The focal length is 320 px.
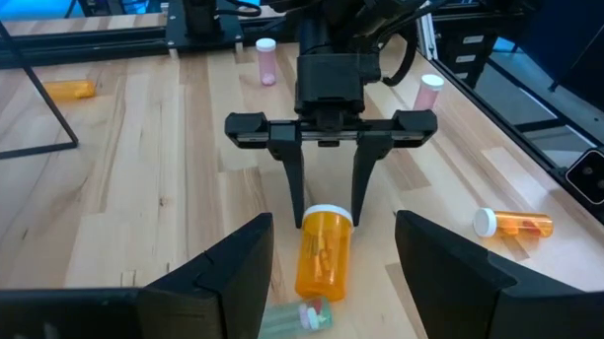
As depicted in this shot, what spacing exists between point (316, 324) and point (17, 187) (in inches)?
13.08

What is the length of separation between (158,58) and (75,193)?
0.288m

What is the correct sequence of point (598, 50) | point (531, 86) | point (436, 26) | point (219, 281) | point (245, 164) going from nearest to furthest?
1. point (219, 281)
2. point (245, 164)
3. point (436, 26)
4. point (598, 50)
5. point (531, 86)

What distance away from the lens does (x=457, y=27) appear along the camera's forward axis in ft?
2.082

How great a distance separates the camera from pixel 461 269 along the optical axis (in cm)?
6.8

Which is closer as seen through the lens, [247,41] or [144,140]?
[144,140]

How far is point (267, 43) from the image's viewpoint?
44.1 cm

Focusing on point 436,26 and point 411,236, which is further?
point 436,26

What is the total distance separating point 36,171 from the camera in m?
0.345

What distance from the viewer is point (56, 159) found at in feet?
1.180

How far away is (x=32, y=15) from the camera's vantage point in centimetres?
253.0

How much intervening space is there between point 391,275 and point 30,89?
53.8 centimetres

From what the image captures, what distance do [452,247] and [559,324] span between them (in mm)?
31

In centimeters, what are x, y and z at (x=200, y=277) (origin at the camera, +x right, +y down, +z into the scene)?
(-2.0, 2.1, 6.2)

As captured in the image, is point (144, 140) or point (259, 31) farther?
point (259, 31)

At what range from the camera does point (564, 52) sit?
6.727 feet

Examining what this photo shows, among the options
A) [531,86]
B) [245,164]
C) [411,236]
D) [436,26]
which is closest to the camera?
[411,236]

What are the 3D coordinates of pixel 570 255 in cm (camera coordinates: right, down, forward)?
(24.8, 8.0, 28.9)

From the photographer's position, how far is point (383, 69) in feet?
1.708

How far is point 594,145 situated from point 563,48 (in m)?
0.751

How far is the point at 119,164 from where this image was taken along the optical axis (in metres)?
0.356

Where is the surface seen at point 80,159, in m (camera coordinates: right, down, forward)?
(-0.251, -0.012, 0.361)

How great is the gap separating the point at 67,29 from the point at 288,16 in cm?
41.7
